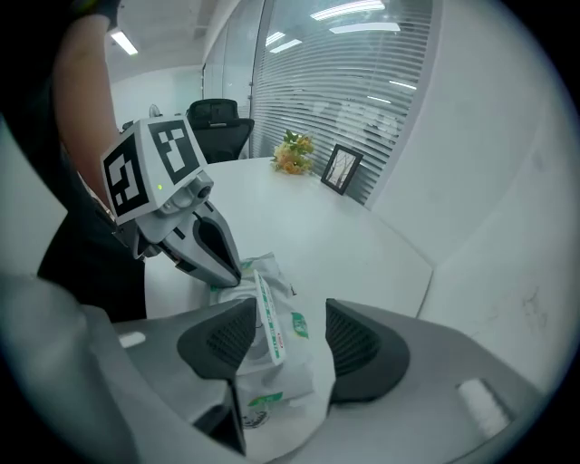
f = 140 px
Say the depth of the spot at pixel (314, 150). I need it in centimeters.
59.2 cm.
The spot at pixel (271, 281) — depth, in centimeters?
18.1 cm.
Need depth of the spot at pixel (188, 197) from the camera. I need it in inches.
4.9 in.
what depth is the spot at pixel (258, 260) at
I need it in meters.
0.207 m.
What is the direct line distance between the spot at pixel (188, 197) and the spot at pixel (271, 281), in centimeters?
14.4 cm.
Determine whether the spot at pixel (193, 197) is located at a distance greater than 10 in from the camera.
No.
